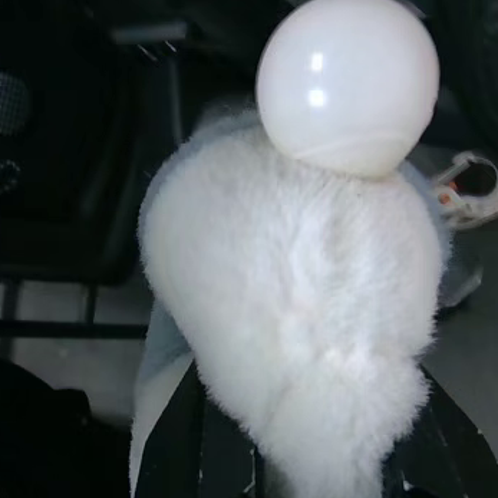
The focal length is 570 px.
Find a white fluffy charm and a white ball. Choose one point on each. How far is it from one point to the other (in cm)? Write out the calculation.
White fluffy charm: pixel (310, 290), depth ≈ 6.5 cm
White ball: pixel (346, 81), depth ≈ 6.5 cm
Gap across the image ≈ 2.4 cm
Depth gap = 6.5 - 6.5 = 0.0 cm
Straight-line distance = √(gap across the image² + depth gap²) = √(2.4² + 0.0²) = 2.4 cm
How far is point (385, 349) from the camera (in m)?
0.067
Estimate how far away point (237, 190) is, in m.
0.069
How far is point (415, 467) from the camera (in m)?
0.064
